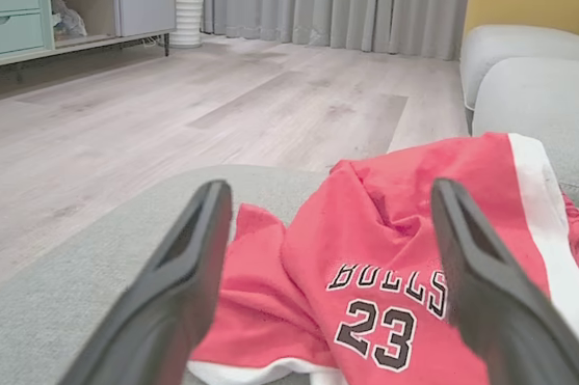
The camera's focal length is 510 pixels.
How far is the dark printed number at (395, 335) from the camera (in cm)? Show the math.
Real span ≈ 2.8 cm
Edges: (388, 368), (402, 309)
Apparent span = sqrt((402 - 388)^2 + (368 - 309)^2) = 61 px
Depth = focal length * real span / apparent span = 510 * 2.8 / 61 = 23.4 cm
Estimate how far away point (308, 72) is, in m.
2.876
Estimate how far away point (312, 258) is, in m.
0.268
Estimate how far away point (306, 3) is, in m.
3.799
